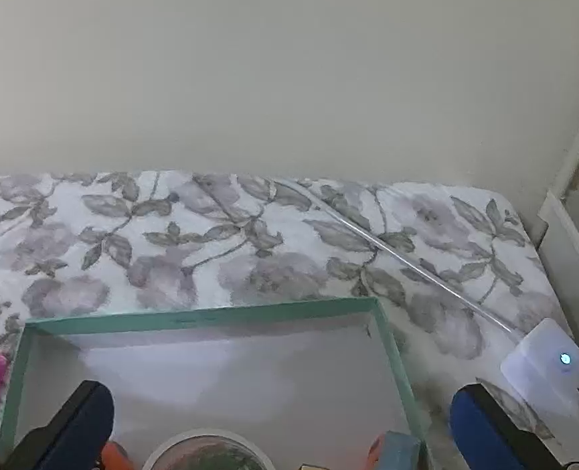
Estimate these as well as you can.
Let me know the depth of the point at [90, 47]. Answer in a sentence.
The depth is 12.8 inches.

How far is the green-edged box at pixel [197, 315] from where the picture was taken? Tell me briefly.
About 9.6 inches from the camera.

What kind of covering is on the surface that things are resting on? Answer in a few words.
A floral-patterned cloth

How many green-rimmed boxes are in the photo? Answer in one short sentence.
There is one green-rimmed box.

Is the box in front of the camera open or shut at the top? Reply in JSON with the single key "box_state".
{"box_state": "open"}

The point at [395, 139] is how far from the camera? Tell me briefly.
About 15.4 inches.

